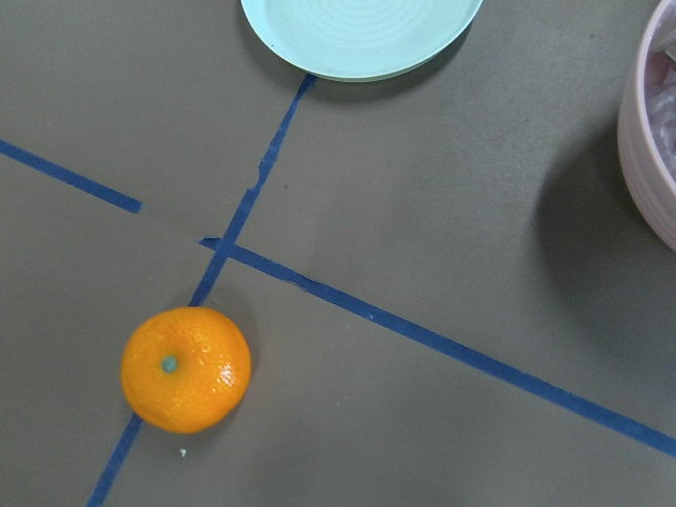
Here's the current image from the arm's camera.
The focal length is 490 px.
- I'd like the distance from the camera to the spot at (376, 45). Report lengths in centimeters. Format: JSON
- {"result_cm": 36.2}
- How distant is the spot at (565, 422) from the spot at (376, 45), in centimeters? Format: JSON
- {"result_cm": 28.7}
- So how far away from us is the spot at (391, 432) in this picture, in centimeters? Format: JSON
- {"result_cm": 31.5}
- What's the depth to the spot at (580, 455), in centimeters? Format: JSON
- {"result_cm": 30.3}
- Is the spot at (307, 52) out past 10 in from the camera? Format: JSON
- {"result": true}
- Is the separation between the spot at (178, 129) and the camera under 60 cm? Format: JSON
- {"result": true}
